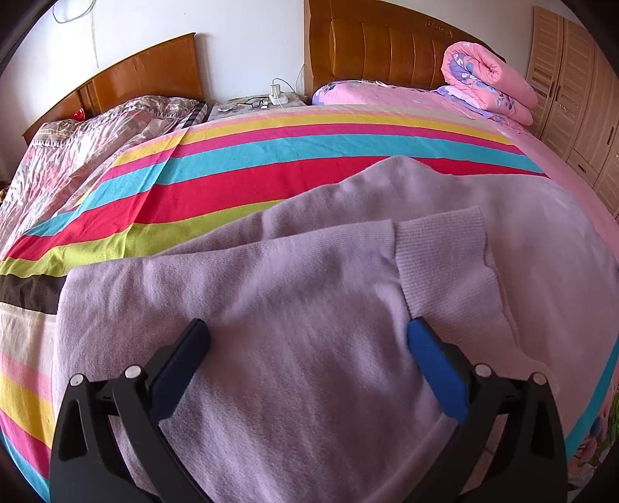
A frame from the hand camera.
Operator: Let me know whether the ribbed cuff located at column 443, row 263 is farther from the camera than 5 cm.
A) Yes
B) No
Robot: A
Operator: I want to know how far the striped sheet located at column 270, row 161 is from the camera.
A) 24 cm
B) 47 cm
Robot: A
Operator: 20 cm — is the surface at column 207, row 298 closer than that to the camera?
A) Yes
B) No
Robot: A
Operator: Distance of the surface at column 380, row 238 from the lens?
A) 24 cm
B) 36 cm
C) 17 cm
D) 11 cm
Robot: D
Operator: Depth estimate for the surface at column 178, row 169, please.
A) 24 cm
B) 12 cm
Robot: A
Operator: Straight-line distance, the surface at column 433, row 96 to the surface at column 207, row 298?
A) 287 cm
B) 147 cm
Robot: B
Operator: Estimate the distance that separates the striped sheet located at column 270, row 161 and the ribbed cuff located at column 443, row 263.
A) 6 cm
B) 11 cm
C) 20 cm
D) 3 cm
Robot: C
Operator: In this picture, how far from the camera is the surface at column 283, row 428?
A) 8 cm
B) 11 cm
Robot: A
